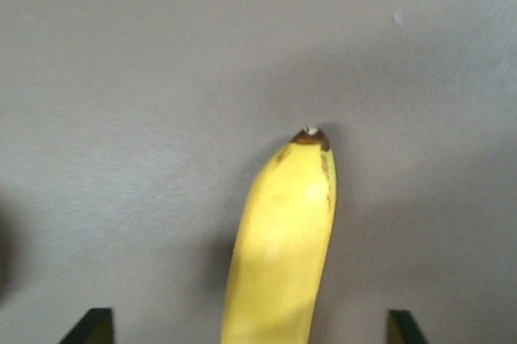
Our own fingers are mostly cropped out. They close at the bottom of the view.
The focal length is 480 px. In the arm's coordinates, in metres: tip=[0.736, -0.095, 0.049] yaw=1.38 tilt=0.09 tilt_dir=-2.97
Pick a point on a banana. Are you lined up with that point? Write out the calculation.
Banana: at (278, 276)
Where the gripper would land: (252, 325)
Error right in the image ≈ 0.010 m
Error up in the image ≈ 0.019 m
Image right, in the arm's axes = (cos(yaw), sin(yaw)) = (cos(1.38), sin(1.38)) = (0.190, 0.982)
Image up, in the arm's axes = (-sin(yaw), cos(yaw)) = (-0.982, 0.190)
Move = error right × image right + error up × image up = 0.010 × (0.190, 0.982) + 0.019 × (-0.982, 0.190) = (-0.017, 0.013) m
Target = tip + move = (0.736, -0.095) + (-0.017, 0.013) = (0.719, -0.082) m
Length of the move = √((-0.017)² + 0.013²) = 0.021 m
Lined up (within 0.02 m)? 0.021 ≥ 0.02, so no
